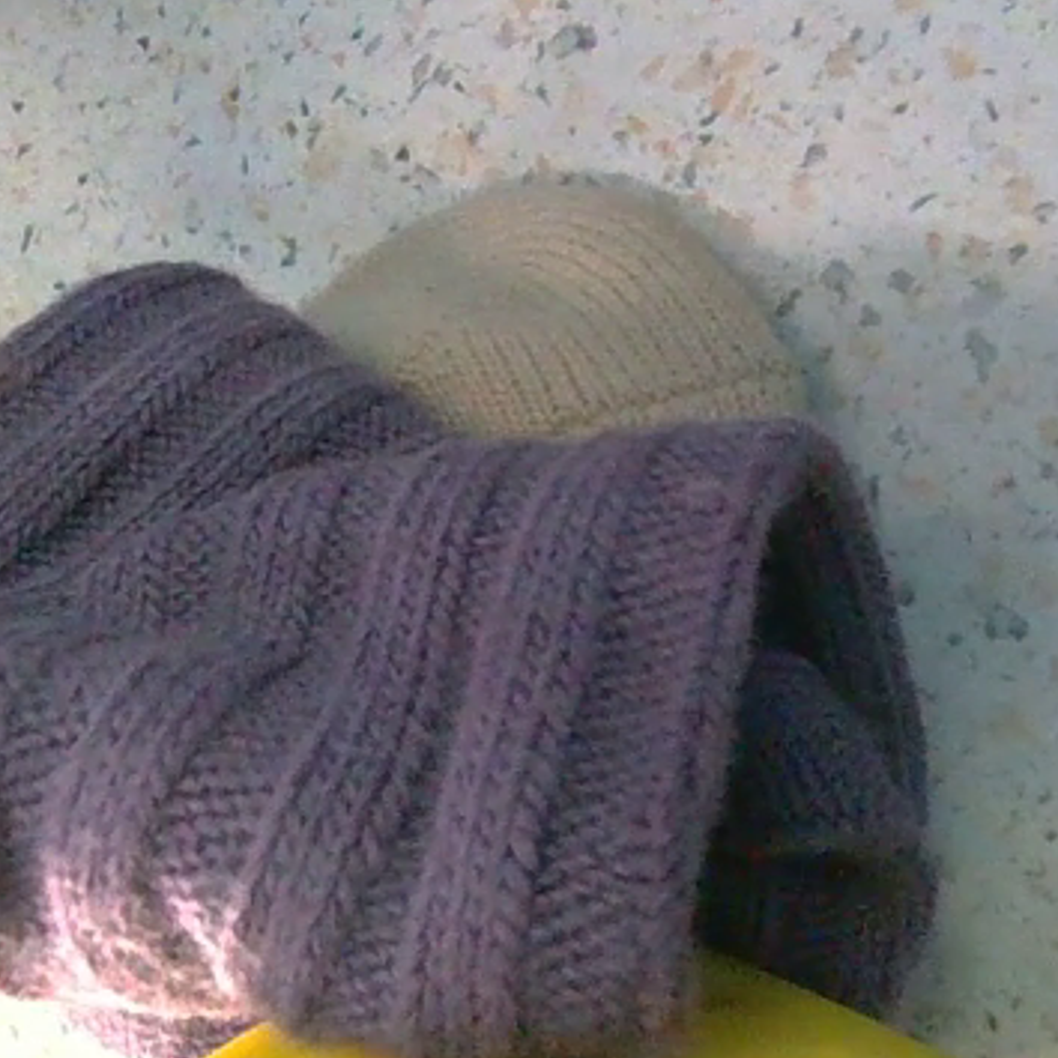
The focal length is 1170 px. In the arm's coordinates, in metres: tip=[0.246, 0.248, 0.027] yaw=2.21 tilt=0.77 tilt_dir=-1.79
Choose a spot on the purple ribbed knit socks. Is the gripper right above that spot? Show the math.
Purple ribbed knit socks: at (258, 739)
Going straight down, the gripper lands at: (696, 953)
Error right in the image ≈ -0.002 m
Error up in the image ≈ 0.023 m
Image right, in the arm's axes = (cos(yaw), sin(yaw)) = (cos(2.21), sin(2.21)) = (-0.597, 0.803)
Image up, in the arm's axes = (-sin(yaw), cos(yaw)) = (-0.803, -0.597)
Move = error right * image right + error up * image up = -0.002 * (-0.597, 0.803) + 0.023 * (-0.803, -0.597) = (-0.017, -0.015) m
New position = tip + move = (0.246, 0.248) + (-0.017, -0.015) = (0.229, 0.233) m
Length of the move = sqrt((-0.017)^2 + (-0.015)^2) = 0.023 m
Lined up (within 0.02 m)? 0.023 >= 0.02, so no
